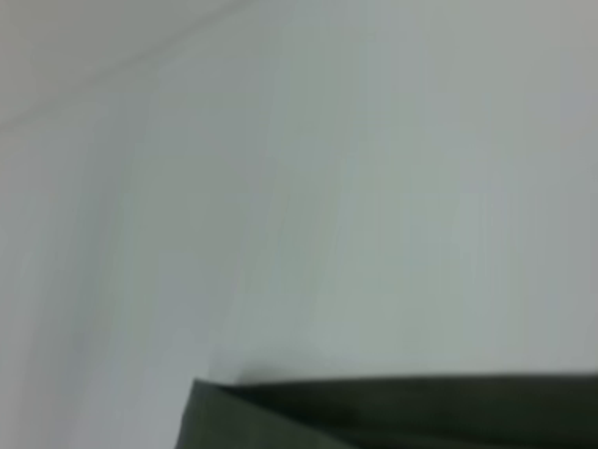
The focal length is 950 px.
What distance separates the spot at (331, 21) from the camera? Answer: Roughly 44.5 cm.
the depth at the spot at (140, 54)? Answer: Roughly 56.4 cm.
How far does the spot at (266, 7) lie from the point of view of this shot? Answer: Roughly 48.6 cm.
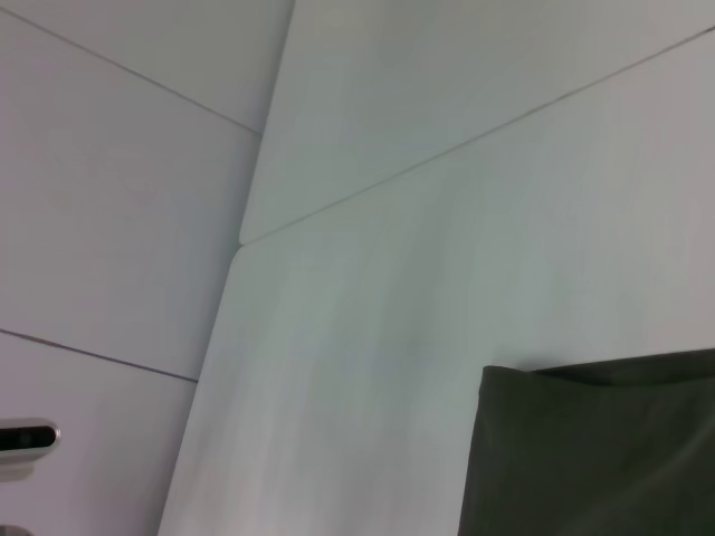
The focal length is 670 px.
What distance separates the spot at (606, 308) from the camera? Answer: Roughly 39.4 cm.
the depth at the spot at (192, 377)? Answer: Roughly 97.0 cm.
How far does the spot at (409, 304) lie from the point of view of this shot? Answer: Roughly 56.1 cm.
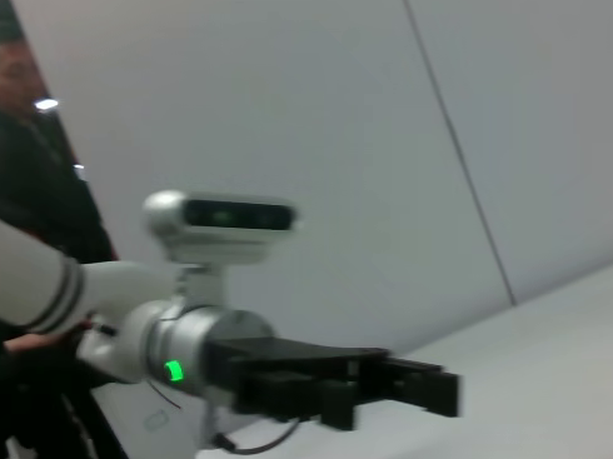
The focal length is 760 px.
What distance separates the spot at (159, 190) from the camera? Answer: Roughly 84.4 cm.
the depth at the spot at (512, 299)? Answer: Roughly 90.5 cm.
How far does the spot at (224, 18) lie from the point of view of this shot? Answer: Roughly 84.9 cm.
